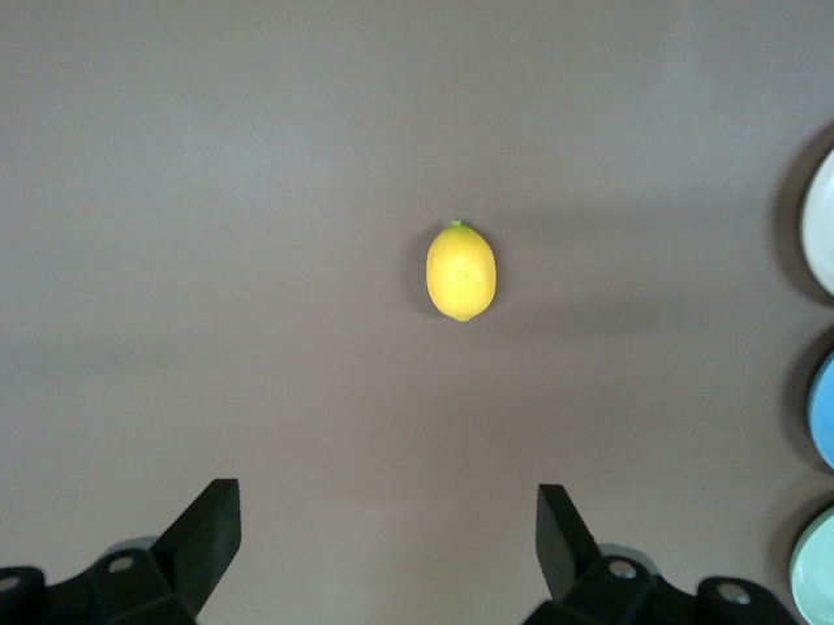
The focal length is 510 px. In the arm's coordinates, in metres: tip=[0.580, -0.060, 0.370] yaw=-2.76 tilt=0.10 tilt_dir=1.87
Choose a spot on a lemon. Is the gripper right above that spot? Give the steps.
Lemon: at (459, 259)
Going straight down, the gripper lands at: (414, 311)
Offset right in the image: about 0.044 m
Offset up in the image: about 0.057 m
Image right, in the arm's axes = (cos(yaw), sin(yaw)) = (cos(-2.76), sin(-2.76)) = (-0.928, -0.372)
Image up, in the arm's axes = (-sin(yaw), cos(yaw)) = (0.372, -0.928)
Move = offset right * image right + offset up * image up = 0.044 * (-0.928, -0.372) + 0.057 * (0.372, -0.928) = (-0.020, -0.069) m
New position = tip + move = (0.580, -0.060) + (-0.020, -0.069) = (0.560, -0.129) m
Length of the move = sqrt((-0.020)^2 + (-0.069)^2) = 0.072 m
Lined up (within 0.02 m)? 0.072 >= 0.02, so no
